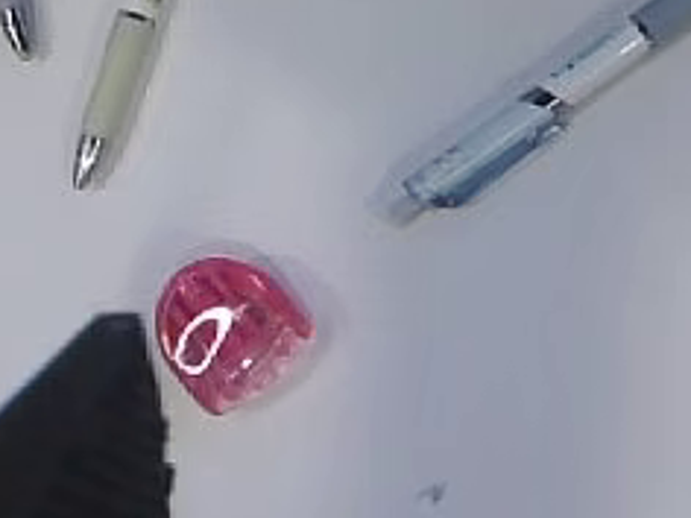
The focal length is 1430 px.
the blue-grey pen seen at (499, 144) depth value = 42.0 centimetres
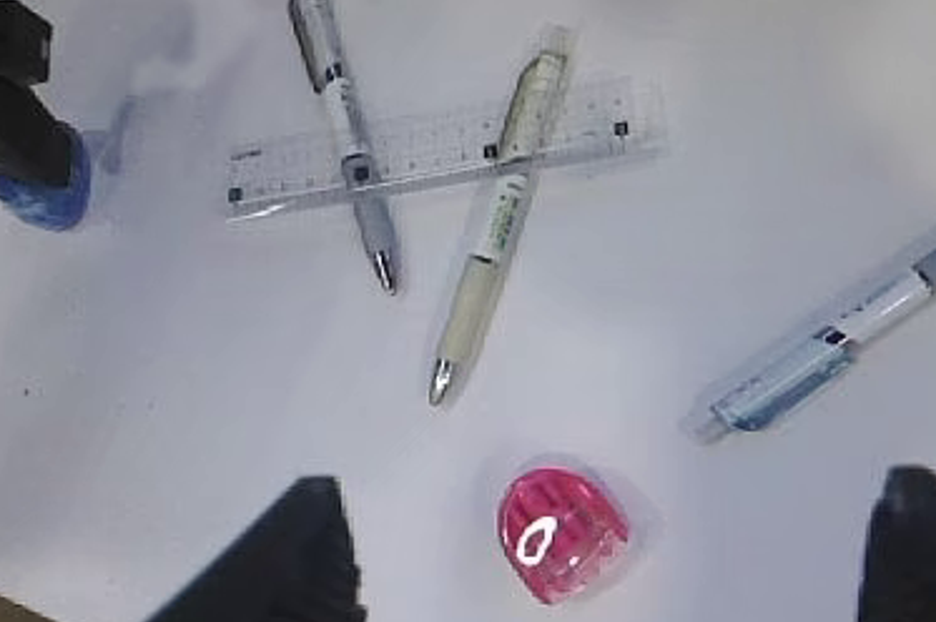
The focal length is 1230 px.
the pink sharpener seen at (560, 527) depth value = 40.4 centimetres
